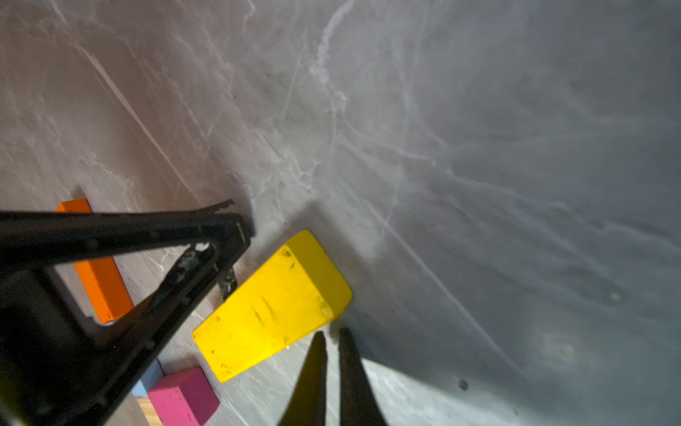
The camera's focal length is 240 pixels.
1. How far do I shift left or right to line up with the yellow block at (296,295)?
Left: 1.3 cm.
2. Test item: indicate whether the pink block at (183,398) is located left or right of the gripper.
Left.
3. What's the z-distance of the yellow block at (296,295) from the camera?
Approximately 8.3 cm.
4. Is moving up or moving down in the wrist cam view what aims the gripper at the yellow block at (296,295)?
Up.
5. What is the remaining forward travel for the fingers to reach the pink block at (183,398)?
Approximately 2.0 cm.
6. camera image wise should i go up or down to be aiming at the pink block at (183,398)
Down.
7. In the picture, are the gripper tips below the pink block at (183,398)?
No.
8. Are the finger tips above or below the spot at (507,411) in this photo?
Above.
